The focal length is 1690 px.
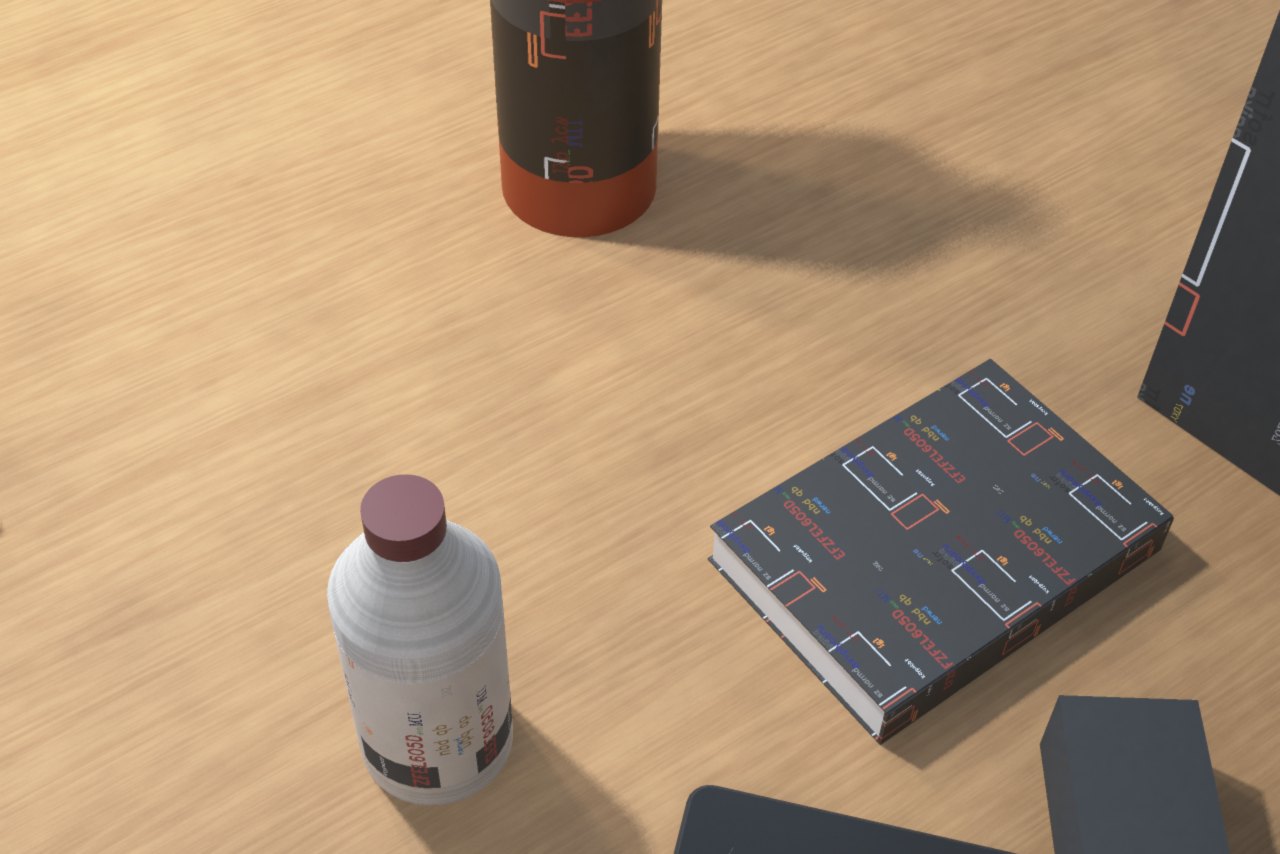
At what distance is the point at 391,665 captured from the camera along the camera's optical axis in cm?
62.6

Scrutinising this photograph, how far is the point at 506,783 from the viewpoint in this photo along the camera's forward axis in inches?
28.21

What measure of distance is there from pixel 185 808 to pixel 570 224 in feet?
1.244

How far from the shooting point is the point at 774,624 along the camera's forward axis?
769 millimetres

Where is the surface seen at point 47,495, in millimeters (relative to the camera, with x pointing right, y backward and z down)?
(-285, -811, 33)

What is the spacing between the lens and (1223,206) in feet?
2.473

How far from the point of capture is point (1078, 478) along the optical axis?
0.794 metres

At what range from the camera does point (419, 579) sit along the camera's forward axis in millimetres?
613

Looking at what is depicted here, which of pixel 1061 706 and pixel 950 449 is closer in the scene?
pixel 1061 706

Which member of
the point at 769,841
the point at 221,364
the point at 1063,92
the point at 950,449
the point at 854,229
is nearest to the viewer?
the point at 769,841

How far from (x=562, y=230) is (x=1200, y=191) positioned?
36.5 cm

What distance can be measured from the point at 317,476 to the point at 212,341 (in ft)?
0.361

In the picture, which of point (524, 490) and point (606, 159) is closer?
point (524, 490)

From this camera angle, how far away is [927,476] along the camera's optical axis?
79.3 cm

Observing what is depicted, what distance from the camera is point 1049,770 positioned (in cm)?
71.3

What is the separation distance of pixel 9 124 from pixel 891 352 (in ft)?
1.733

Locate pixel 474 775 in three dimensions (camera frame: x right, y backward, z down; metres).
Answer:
(-0.069, -0.702, 0.145)

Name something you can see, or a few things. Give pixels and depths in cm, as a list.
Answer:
- bottle [422, 646]: 62.1 cm
